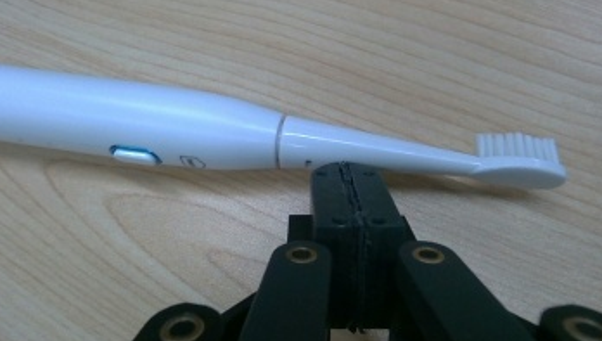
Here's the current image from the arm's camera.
The electric toothbrush seen at (203, 132) sits 10.8 cm from the camera.
The distance from the electric toothbrush seen at (203, 132) to the point at (369, 96) is 5.9 cm.
Measured from the camera, the closer of the point at (540, 213) and the point at (369, 96) is the point at (540, 213).
Going straight from the point at (217, 224) to the point at (540, 213) covers 9.9 cm.
distance from the point at (116, 137) to the point at (526, 281) is roughly 12.5 cm
The camera sees the point at (189, 269) at a depth of 11.3 cm.
